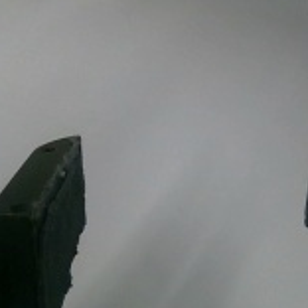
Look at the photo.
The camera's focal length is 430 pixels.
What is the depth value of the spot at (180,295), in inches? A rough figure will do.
7 inches

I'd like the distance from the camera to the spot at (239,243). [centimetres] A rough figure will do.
19 centimetres

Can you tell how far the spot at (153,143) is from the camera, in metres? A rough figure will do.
0.21 metres

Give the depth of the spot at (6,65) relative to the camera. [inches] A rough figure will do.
9 inches

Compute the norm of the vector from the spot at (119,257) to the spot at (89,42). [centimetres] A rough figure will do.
13 centimetres

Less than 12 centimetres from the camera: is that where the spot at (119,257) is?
Nope

